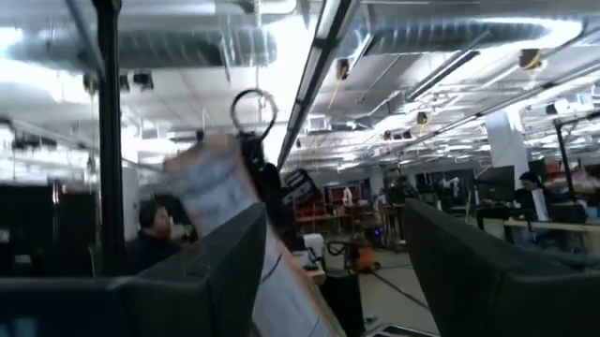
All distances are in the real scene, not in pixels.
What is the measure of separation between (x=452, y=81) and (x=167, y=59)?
3790 mm

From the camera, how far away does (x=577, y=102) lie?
404.3cm

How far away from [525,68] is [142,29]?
165.71 inches

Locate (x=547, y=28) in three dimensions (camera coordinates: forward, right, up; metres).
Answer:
(2.828, 2.338, 1.299)

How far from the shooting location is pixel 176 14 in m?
2.260

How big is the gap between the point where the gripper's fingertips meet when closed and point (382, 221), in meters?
5.516

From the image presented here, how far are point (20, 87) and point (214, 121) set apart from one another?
84.95 inches

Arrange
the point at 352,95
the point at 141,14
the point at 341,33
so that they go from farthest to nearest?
the point at 352,95 → the point at 141,14 → the point at 341,33

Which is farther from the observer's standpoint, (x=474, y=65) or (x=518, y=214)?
(x=474, y=65)

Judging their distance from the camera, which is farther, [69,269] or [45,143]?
[45,143]

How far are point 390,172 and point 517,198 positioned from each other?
2121mm

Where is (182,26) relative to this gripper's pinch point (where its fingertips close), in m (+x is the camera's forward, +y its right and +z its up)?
(2.217, -0.903, 1.099)

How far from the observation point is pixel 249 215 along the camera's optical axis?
0.093 metres

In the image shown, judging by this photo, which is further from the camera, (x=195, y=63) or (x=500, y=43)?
(x=500, y=43)

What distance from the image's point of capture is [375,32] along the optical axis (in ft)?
8.858

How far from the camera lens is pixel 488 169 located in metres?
3.839

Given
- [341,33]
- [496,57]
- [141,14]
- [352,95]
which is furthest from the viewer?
[352,95]

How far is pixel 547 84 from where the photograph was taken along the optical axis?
411.5cm

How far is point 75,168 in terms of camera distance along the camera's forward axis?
4.042 meters

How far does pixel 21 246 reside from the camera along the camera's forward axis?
2.784 meters

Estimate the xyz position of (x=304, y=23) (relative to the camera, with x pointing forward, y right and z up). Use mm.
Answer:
(2399, 45, 1133)

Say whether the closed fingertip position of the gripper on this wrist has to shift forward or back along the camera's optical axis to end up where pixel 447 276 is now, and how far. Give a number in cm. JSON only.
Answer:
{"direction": "back", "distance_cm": 3.6}

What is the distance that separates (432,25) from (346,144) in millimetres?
2837

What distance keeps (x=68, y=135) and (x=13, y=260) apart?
6.177ft

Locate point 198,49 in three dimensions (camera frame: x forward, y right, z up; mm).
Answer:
(2489, -823, 969)

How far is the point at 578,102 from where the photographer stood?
4036 millimetres

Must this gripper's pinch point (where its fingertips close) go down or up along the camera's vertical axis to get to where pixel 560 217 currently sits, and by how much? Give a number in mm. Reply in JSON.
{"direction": "down", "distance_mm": 472}
